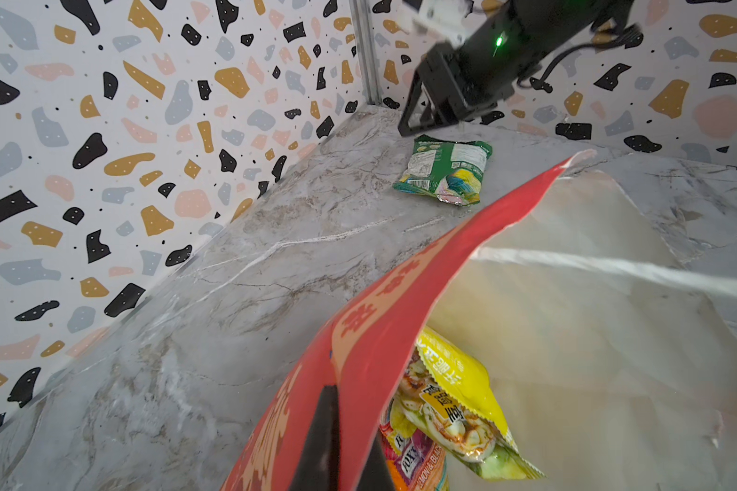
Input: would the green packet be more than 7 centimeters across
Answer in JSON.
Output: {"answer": true}
